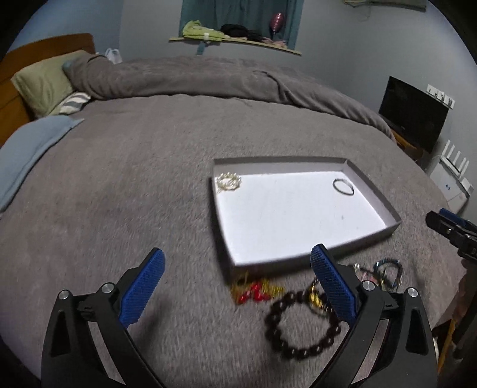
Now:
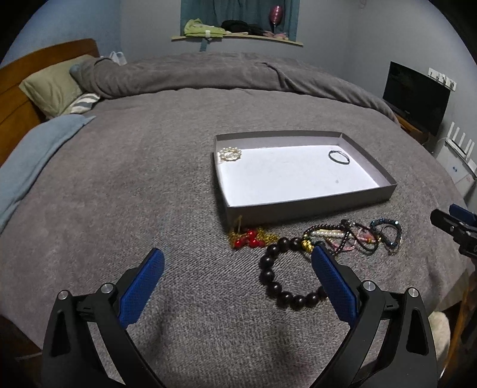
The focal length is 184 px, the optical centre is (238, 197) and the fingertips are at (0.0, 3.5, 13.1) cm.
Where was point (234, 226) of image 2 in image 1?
[238, 279]
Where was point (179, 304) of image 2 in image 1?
[183, 363]
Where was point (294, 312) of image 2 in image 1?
[298, 362]
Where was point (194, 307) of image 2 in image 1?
[198, 365]
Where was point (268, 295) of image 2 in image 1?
[273, 349]
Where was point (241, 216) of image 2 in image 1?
[247, 273]
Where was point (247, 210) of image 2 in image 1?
[253, 266]
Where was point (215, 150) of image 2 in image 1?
[212, 175]
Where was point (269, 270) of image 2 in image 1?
[276, 328]
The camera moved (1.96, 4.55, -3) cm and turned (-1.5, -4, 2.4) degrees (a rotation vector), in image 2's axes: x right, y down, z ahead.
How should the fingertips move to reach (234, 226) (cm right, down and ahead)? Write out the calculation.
Same point in image 1: (238, 279)
Lens distortion: too large to triangulate
Depth ≈ 20.7 cm
Right of the camera = (x - centre x) · depth / focal length = (234 - 238) · 20.7 / 184 = -0.5 cm
Down from the camera = (y - centre y) · depth / focal length = (226 - 197) · 20.7 / 184 = 3.3 cm
From the fingertips = (right, down, depth) - fingertips = (-0.5, 3.3, 20.7) - (0.0, 3.5, 13.1) = (-0.5, -0.2, 7.6) cm
Would the fingertips close on that exact spot? no
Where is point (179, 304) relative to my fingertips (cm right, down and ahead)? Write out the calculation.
Same point in image 1: (183, 363)
Lens distortion: too large to triangulate
Depth ≈ 14.5 cm
Right of the camera ≈ -5.5 cm
Down from the camera ≈ 10.0 cm
From the fingertips = (right, down, depth) - fingertips = (-5.5, 10.0, 14.5) - (0.0, 3.5, 13.1) = (-5.5, 6.5, 1.4) cm
Would the fingertips close on that exact spot? no
